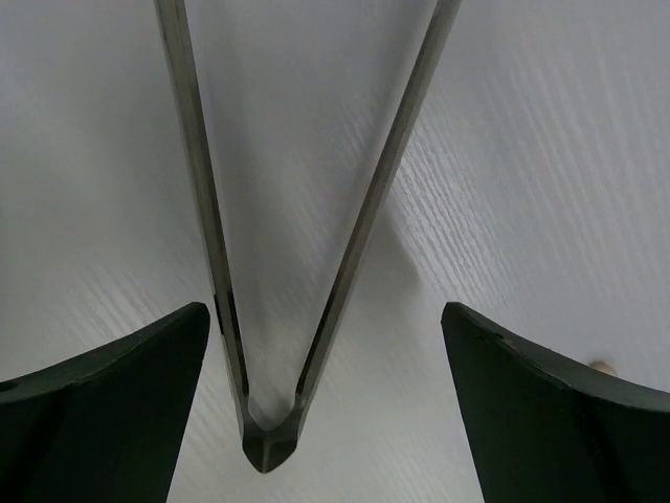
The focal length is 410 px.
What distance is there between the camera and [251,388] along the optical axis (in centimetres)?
17.6

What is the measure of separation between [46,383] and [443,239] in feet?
0.44

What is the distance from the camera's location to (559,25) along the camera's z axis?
0.15 meters

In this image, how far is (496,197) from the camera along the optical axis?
0.530ft

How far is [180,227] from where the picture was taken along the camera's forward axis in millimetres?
156

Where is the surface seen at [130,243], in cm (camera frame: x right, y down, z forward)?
(-7.8, -0.4, 15.6)

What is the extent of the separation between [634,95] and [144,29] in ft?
0.59

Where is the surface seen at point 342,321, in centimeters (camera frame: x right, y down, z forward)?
(0.3, 2.7, 17.0)

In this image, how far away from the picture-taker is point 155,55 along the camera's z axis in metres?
0.14

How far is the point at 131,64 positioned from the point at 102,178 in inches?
1.64

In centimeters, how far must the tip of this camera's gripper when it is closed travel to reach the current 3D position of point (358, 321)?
2.7

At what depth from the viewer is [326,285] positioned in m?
0.17

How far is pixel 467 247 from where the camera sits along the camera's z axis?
166 millimetres

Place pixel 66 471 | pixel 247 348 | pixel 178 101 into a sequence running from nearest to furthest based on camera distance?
pixel 66 471 → pixel 178 101 → pixel 247 348

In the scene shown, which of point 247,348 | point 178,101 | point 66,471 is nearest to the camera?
point 66,471

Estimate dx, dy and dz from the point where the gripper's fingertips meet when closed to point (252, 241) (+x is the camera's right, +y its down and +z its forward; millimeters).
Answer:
(-28, -25, 10)

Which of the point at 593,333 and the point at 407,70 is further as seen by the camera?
the point at 593,333

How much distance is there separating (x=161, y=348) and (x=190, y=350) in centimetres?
2.2

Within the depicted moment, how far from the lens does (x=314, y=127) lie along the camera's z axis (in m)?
0.15

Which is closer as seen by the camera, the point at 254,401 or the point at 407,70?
the point at 407,70

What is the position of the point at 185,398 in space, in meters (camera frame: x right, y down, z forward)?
(-0.046, 0.045, 0.126)

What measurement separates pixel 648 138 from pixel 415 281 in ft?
0.35

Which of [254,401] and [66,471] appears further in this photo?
[254,401]

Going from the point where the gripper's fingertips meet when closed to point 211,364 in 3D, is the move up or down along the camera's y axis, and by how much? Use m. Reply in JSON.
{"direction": "down", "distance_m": 0.026}

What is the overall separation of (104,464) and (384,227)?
0.381ft

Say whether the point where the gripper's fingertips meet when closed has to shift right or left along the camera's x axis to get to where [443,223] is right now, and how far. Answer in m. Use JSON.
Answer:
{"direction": "right", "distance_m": 0.047}

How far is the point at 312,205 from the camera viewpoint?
15.7 cm
